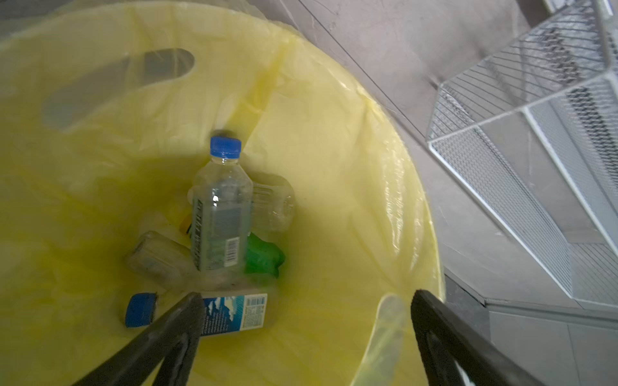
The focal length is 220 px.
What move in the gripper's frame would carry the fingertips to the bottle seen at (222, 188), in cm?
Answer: left by 9.1 centimeters, down by 2.2 centimeters, forward by 14.6 centimeters
